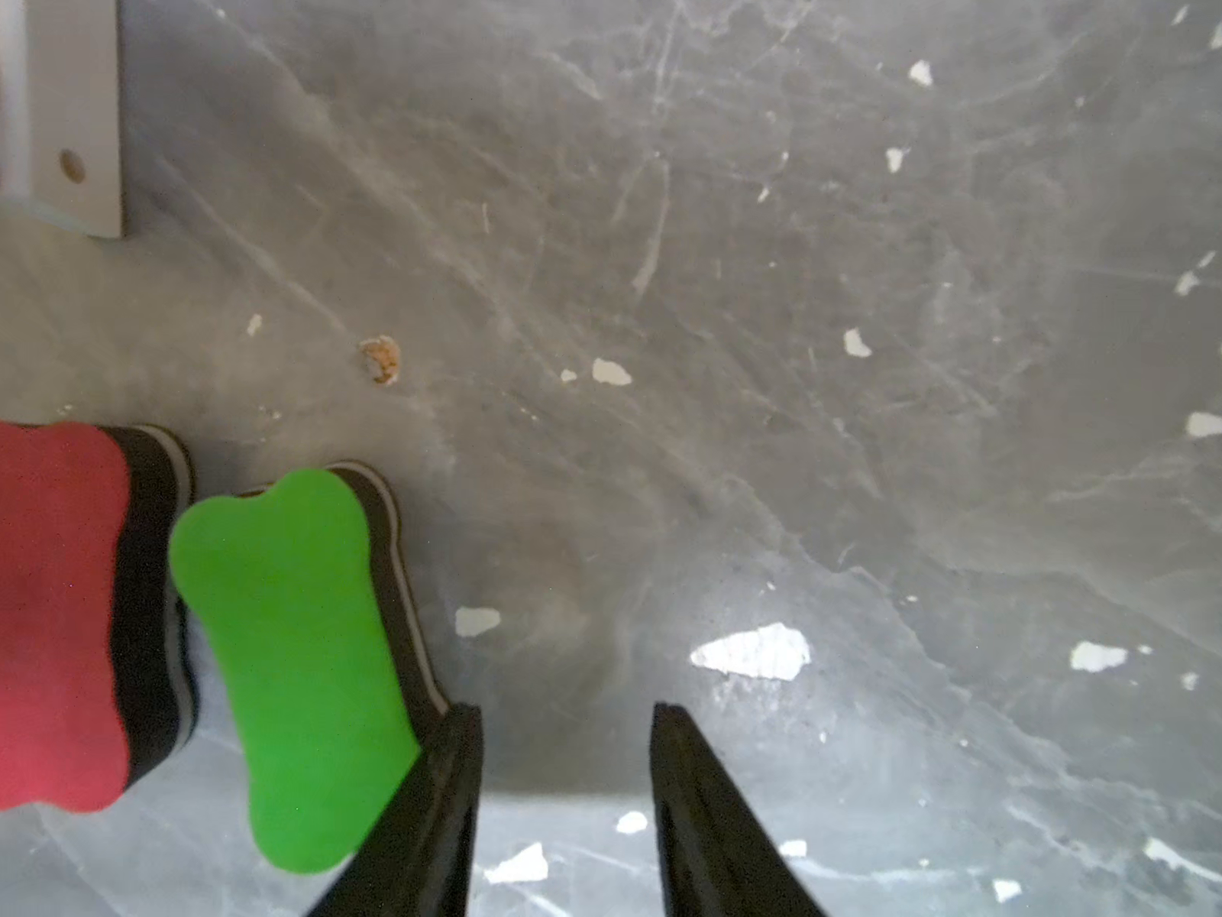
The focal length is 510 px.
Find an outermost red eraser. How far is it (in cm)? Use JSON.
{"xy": [58, 504], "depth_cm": 10.0}
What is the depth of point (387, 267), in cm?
11.5
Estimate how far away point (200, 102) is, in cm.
11.4
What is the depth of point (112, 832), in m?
0.121
